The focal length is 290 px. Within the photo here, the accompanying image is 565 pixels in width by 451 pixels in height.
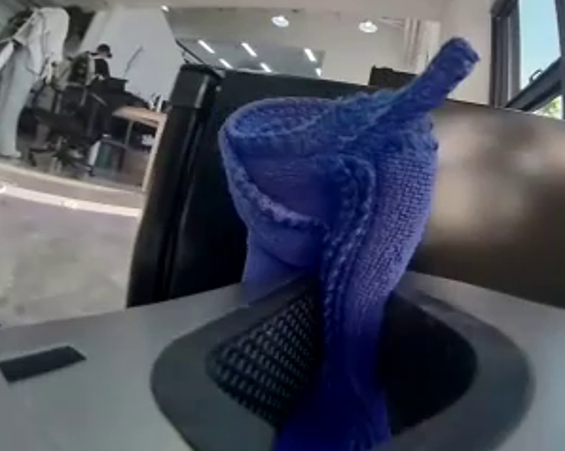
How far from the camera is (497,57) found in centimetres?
134.0

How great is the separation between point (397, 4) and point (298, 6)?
4.273ft

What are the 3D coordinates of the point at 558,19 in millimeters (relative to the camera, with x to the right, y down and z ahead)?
(1087, -738, 594)

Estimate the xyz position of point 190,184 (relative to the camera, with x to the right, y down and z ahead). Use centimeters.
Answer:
(-4.7, -1.9, 14.9)

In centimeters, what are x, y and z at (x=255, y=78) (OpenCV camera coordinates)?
(-1.6, -7.2, 13.2)

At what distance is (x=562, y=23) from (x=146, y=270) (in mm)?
1429

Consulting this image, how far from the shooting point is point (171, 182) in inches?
6.03

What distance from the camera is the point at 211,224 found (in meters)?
0.15

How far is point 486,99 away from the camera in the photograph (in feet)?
4.71

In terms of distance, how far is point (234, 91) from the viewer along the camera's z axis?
13.5cm

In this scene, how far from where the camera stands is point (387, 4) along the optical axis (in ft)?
8.29

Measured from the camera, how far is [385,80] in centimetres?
116.9

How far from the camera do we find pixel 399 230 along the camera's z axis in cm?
8.0

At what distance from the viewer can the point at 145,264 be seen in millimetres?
164
